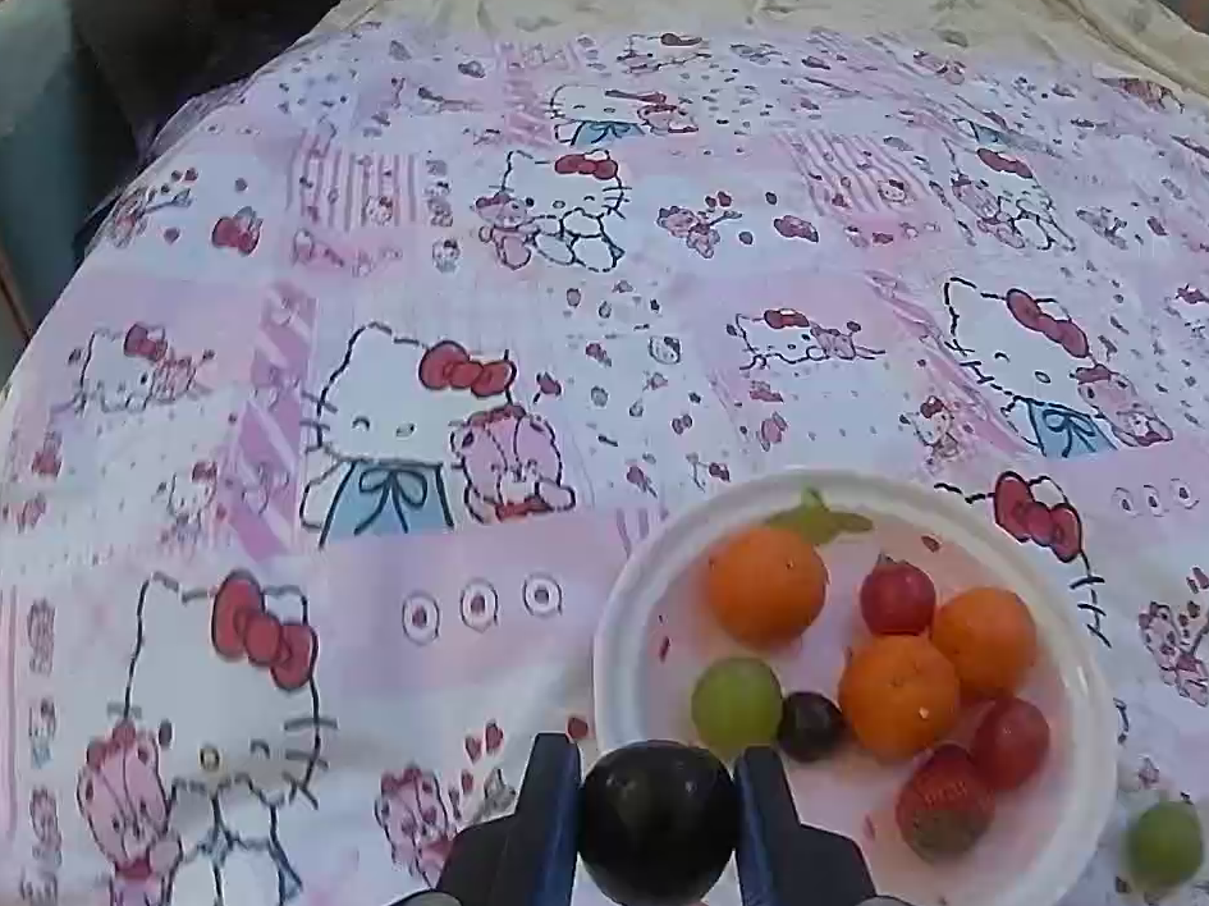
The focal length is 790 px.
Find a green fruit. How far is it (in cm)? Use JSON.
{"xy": [736, 701], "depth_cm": 25.9}
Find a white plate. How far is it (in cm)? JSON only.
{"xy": [658, 637], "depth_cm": 28.0}
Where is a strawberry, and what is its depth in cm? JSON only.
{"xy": [942, 805], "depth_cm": 23.5}
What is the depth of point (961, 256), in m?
0.433
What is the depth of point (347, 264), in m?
0.370
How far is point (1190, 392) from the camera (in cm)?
38.1
